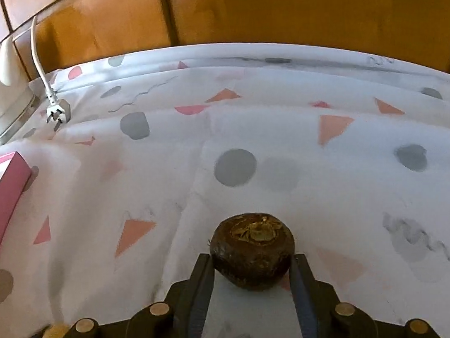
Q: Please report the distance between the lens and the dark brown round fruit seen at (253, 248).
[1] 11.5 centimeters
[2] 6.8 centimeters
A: 1
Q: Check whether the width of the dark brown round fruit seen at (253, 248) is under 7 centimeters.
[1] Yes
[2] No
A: 1
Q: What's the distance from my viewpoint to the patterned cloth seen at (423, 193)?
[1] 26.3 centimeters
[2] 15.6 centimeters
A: 2
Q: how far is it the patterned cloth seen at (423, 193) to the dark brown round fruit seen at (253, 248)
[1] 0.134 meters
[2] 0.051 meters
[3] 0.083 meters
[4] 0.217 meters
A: 1
